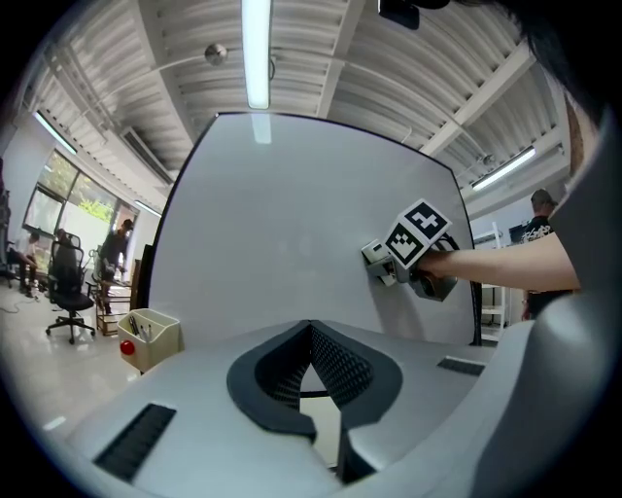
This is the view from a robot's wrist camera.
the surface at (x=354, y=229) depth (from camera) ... 37.4 centimetres
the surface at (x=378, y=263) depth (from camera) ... 29.5 centimetres
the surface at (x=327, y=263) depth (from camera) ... 34.0 centimetres
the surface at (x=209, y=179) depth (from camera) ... 33.9 centimetres
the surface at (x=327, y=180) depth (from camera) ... 39.6 centimetres
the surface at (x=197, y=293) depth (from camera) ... 27.2 centimetres
